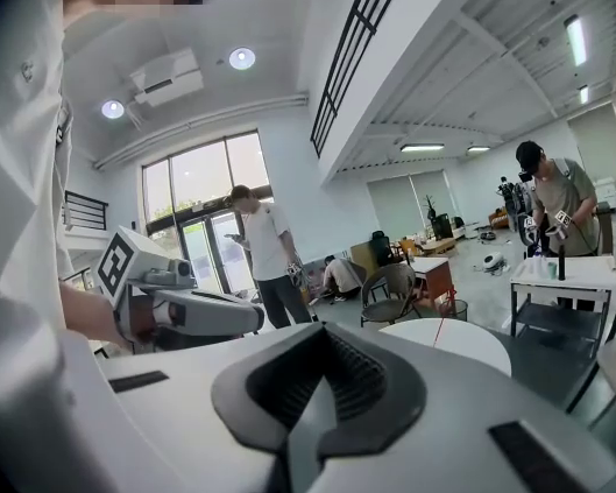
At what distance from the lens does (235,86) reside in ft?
10.135

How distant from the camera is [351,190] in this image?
433.3 centimetres

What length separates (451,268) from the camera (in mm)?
2918

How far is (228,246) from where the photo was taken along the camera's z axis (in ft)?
14.009

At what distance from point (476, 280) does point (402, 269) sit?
2079mm

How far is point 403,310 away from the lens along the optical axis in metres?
1.142

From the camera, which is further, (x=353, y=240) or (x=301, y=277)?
(x=353, y=240)

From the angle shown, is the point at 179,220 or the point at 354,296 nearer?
the point at 354,296

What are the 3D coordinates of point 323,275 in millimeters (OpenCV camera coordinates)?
(317, 625, 3711)

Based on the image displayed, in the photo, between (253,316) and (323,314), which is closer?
(253,316)

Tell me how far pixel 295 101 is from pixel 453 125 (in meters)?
3.886

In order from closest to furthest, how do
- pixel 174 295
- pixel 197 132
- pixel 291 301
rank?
pixel 174 295
pixel 291 301
pixel 197 132

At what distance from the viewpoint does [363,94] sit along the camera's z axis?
153.1 cm

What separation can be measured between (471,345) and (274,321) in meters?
1.627

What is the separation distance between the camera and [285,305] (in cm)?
159.9

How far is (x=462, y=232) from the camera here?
13.934ft

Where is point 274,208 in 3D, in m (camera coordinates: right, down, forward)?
(-0.308, -0.344, 1.556)

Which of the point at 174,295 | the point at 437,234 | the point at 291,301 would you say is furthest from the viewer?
the point at 437,234

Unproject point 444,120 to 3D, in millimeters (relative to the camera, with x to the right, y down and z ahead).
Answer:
(2557, -2423, 2284)

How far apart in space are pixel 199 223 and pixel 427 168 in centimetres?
678.8

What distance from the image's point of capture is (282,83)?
3.258 m

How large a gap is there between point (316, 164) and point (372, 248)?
2604mm

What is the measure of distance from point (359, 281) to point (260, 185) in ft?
11.792
